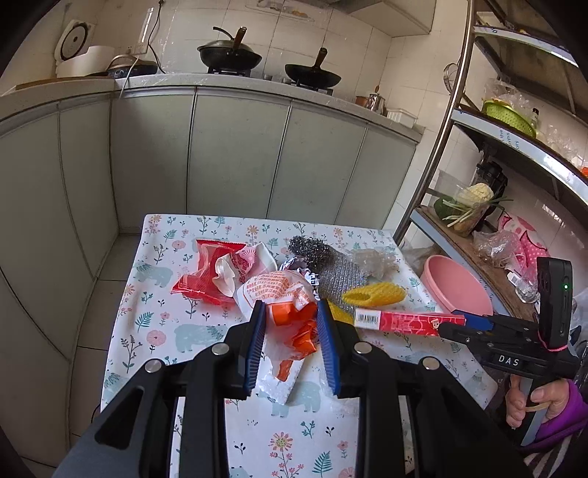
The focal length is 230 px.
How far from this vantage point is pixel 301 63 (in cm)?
109.8

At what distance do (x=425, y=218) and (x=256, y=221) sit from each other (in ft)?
1.85

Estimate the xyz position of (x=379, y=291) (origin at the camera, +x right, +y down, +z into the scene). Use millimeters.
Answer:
(117, 55, 285)

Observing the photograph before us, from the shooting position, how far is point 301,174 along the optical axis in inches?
40.69

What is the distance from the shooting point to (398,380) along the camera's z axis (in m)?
0.06

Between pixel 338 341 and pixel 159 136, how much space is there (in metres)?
0.98

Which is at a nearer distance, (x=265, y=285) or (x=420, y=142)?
(x=265, y=285)

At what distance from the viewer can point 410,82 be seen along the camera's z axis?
101.4cm

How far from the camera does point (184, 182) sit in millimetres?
888

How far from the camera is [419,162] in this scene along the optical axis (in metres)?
1.09

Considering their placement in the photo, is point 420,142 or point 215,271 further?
point 420,142

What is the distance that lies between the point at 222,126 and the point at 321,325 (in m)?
0.92

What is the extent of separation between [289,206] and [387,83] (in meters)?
1.21

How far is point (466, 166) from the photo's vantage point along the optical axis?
79.4cm

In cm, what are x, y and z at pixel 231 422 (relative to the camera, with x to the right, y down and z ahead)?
(-5.5, 15.7, 15.7)

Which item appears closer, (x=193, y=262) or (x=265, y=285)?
(x=265, y=285)

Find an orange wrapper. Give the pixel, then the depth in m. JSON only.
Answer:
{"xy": [294, 327], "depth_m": 0.118}

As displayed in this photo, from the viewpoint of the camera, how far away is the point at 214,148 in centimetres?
84.0
